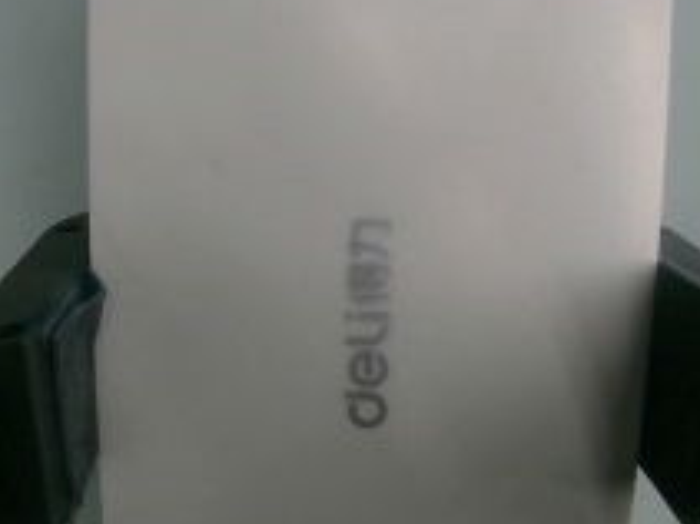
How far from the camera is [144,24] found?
77 mm

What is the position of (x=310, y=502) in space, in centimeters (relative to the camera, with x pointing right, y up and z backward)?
(-0.5, -2.8, -8.6)

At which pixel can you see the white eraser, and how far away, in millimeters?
[383, 240], 82 millimeters

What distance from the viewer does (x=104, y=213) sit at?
0.262ft

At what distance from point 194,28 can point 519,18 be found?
36 mm

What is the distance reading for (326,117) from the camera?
3.16 inches

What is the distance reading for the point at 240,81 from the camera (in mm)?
79

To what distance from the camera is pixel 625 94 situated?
0.082 metres

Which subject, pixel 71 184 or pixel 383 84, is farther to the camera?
pixel 71 184

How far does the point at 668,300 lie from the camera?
0.084 meters

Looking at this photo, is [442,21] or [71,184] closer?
[442,21]

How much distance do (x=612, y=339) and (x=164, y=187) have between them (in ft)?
0.178

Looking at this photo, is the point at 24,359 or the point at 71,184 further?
the point at 71,184

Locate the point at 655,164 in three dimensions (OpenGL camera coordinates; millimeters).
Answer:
(34, 11, -83)

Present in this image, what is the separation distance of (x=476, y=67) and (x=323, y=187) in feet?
0.071

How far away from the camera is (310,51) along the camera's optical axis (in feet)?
0.260

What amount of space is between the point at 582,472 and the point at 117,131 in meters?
0.066

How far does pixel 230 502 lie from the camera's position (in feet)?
0.280
